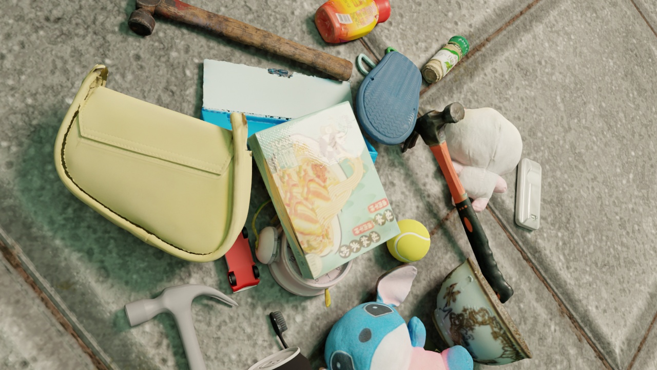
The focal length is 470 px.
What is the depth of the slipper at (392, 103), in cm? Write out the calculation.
Edges: (393, 49), (393, 145)
True size across the view ≈ 15.3 cm
Size in the image = 145 - 49 = 96 px
Depth = focal length × true size / size in the image = 470 × 15.3 / 96 = 74.9 cm
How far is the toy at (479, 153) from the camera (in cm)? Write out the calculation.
Edges: (465, 109), (506, 191)
True size across the view ≈ 15.5 cm
Size in the image = √((506 - 465)² + (191 - 109)²) = 92 px
Depth = focal length × true size / size in the image = 470 × 15.5 / 92 = 79.2 cm
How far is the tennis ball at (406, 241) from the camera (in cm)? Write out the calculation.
Edges: (386, 241), (430, 241)
True size across the view ≈ 6.7 cm
Size in the image = 430 - 386 = 44 px
Depth = focal length × true size / size in the image = 470 × 6.7 / 44 = 71.6 cm
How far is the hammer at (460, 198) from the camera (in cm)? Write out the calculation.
Edges: (450, 104), (503, 303)
True size across the view ≈ 32.9 cm
Size in the image = √((503 - 450)² + (303 - 104)²) = 206 px
Depth = focal length × true size / size in the image = 470 × 32.9 / 206 = 75.1 cm
